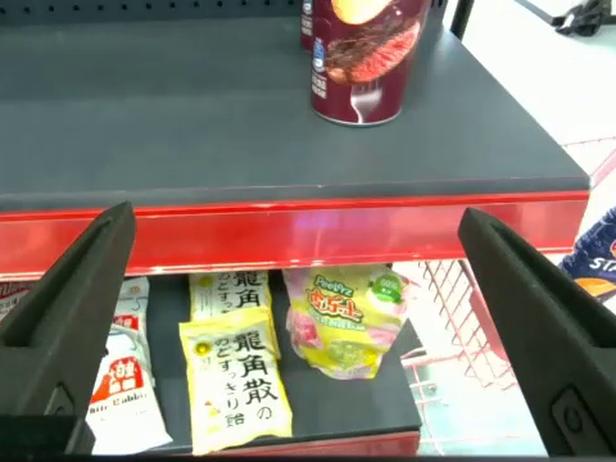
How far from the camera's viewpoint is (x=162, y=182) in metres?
0.228

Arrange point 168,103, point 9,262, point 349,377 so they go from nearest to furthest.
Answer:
1. point 9,262
2. point 168,103
3. point 349,377

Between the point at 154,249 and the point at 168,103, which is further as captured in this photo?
the point at 168,103

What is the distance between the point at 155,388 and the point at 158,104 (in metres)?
0.395

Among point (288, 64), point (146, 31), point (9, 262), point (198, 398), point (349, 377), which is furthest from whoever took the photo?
point (349, 377)

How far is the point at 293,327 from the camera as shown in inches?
22.52

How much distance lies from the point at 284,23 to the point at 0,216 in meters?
0.324

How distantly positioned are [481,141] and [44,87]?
0.318 m

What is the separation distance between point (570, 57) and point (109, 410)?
3.126m

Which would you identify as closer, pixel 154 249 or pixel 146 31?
pixel 154 249

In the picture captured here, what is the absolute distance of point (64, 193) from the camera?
0.217 meters

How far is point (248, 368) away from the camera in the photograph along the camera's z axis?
1.786 feet

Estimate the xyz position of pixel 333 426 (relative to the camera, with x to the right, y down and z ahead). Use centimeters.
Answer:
(3.0, 24.4, 53.0)

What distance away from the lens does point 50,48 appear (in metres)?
0.365

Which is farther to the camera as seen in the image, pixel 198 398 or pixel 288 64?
pixel 198 398

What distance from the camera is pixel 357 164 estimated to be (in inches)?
9.95

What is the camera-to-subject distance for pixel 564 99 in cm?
234.1

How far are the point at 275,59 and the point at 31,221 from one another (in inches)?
9.31

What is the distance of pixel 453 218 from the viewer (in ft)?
0.809

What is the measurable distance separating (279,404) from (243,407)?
4.4cm

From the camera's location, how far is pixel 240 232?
9.00 inches

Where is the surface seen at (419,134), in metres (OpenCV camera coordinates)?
(0.071, -0.062, 0.283)

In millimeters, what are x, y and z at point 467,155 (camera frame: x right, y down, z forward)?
(95, -45, 266)
